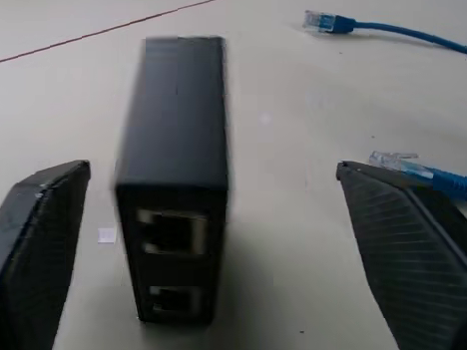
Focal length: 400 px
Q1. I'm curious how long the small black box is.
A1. 3.1 inches

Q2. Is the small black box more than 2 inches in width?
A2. no

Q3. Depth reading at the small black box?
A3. 3.3 inches

